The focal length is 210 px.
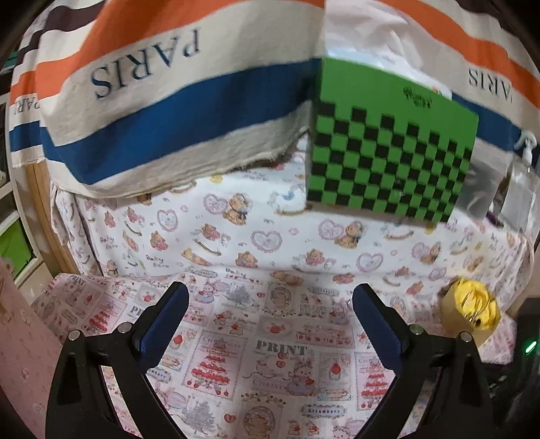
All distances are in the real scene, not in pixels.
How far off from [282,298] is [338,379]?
12.7cm

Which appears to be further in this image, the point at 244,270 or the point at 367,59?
the point at 244,270

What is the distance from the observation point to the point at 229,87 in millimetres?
161

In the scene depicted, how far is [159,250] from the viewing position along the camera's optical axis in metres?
0.275

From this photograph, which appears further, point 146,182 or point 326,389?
point 146,182

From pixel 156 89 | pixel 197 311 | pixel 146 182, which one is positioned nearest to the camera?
pixel 156 89

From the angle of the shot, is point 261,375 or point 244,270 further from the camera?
point 244,270

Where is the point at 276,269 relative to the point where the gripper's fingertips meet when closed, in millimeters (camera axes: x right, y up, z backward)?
(11, -23, -136)

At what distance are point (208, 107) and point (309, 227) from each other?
0.535ft

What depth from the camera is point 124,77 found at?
0.426 ft

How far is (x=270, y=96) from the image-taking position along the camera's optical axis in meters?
0.184

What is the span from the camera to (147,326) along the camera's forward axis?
6.8 centimetres

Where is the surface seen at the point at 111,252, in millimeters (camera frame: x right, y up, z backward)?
(-294, -51, -305)

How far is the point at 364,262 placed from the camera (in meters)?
0.238

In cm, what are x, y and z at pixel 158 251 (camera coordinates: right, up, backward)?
(-16.4, -3.8, -27.6)

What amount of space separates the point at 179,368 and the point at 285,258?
178 mm

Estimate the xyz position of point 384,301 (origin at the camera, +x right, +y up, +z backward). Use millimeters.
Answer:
(167, -110, -252)

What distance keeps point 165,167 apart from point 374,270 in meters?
0.282

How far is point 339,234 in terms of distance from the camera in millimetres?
223

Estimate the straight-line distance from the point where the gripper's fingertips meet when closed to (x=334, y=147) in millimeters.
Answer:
117

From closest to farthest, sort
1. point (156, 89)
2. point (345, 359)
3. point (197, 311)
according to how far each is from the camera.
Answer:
point (156, 89)
point (345, 359)
point (197, 311)

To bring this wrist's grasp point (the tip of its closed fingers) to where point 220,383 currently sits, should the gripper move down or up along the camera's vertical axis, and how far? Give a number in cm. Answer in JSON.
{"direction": "down", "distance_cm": 11.7}

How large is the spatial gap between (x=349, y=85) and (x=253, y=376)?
0.270 meters

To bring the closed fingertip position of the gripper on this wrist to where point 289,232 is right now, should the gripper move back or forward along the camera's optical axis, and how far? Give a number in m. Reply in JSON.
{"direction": "forward", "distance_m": 0.101}

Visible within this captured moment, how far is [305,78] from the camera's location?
7.26 inches

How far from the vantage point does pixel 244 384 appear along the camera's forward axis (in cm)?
15.4

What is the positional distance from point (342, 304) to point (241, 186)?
0.198 m
